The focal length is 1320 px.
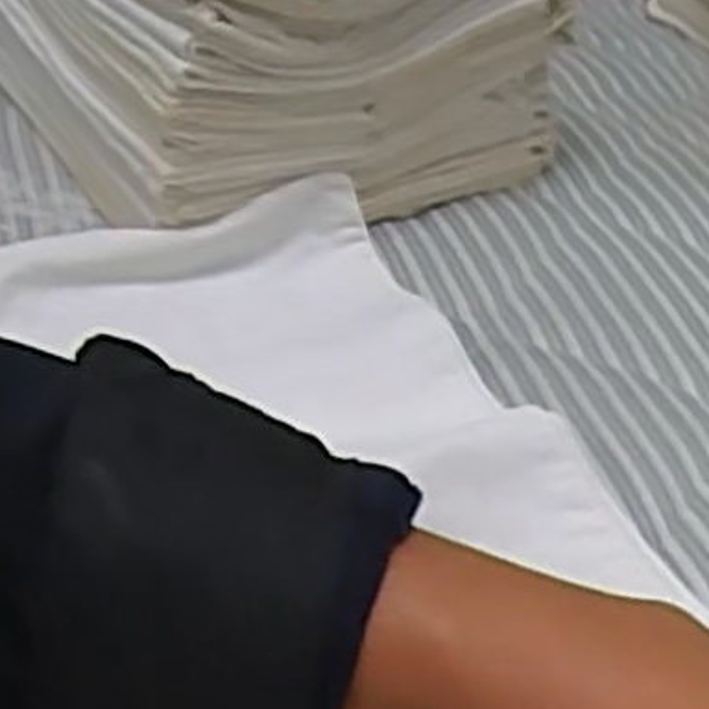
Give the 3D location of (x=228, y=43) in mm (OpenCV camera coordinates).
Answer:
(-43, -105, 453)

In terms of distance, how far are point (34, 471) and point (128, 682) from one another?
5.2cm

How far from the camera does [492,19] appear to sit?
20.34 inches

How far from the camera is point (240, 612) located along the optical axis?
0.281 m

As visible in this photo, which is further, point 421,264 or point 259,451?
point 421,264

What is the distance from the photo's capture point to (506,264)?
539mm

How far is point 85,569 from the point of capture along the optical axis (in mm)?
276

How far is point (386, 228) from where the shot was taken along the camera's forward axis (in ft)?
1.804

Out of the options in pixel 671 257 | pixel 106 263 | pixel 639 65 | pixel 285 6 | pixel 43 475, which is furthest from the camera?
pixel 639 65

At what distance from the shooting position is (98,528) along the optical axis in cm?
27.5

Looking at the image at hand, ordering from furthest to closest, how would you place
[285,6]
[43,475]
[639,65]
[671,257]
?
[639,65] > [671,257] > [285,6] > [43,475]

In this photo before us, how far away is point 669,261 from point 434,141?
0.109 m

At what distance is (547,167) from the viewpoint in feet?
1.926

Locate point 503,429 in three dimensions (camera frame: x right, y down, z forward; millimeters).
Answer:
(50, 25, 440)

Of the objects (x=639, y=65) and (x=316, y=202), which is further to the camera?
(x=639, y=65)

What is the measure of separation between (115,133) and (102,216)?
0.043 meters

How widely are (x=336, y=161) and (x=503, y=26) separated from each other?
0.084 m

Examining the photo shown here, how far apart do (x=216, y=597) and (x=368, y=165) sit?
0.943 feet

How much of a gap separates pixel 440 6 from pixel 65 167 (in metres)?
0.164

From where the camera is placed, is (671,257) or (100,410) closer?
(100,410)

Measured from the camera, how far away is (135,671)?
0.287 metres

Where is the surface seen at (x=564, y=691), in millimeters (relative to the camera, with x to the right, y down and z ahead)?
(45, 72, 277)

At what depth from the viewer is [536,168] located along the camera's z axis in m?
0.586
